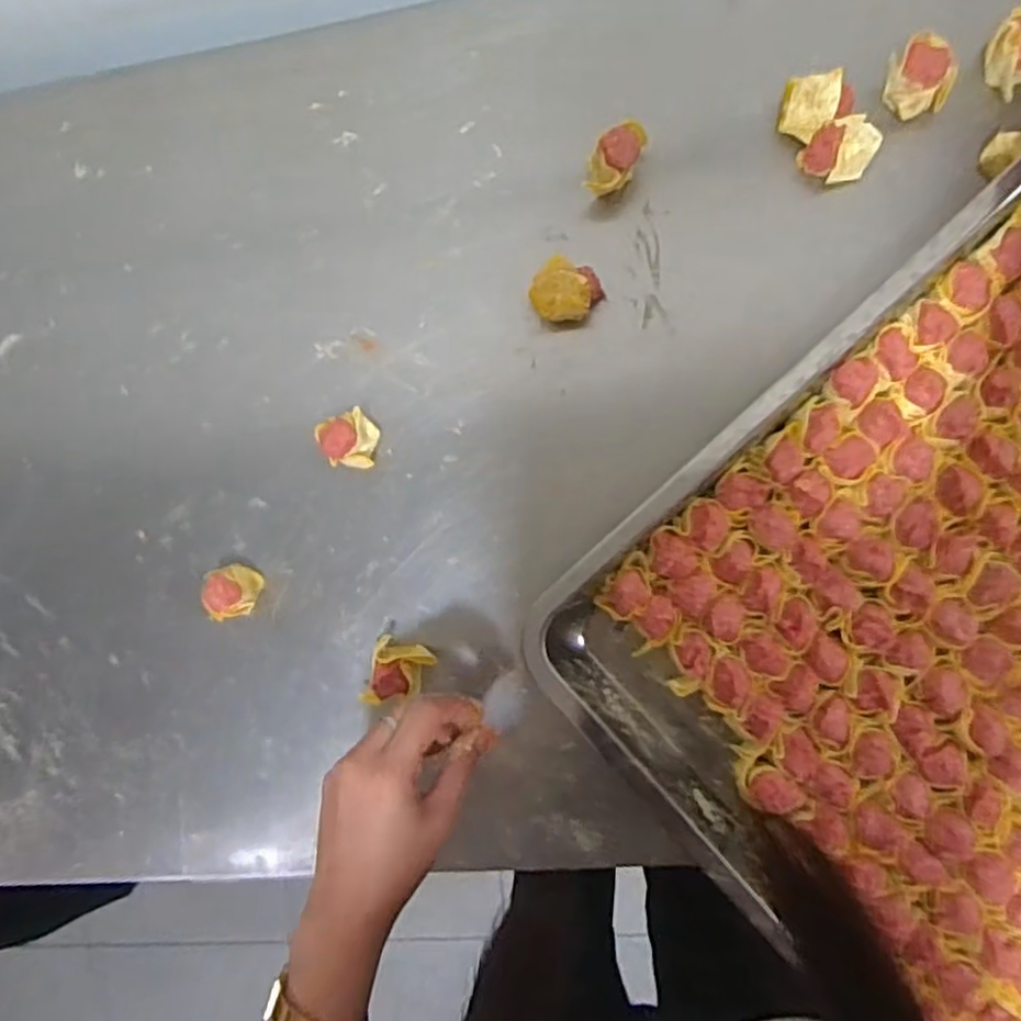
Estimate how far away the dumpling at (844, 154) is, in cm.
48.5
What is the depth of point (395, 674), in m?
0.506
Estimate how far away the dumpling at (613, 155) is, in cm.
50.2
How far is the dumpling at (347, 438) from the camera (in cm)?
52.7
